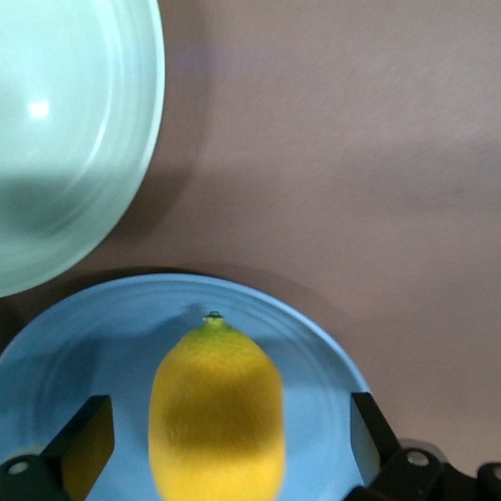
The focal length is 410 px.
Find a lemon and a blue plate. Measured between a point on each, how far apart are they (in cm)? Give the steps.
Lemon: pixel (216, 425), depth ≈ 15.1 cm
Blue plate: pixel (102, 341), depth ≈ 20.0 cm
Offset across the image ≈ 6.5 cm
Depth offset = 20.0 - 15.1 = 4.9 cm
Straight-line distance = sqrt(offset across the image^2 + depth offset^2) = sqrt(6.5^2 + 4.9^2) = 8.1 cm
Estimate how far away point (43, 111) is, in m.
0.178
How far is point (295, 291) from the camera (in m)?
0.204
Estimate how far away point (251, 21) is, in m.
0.173
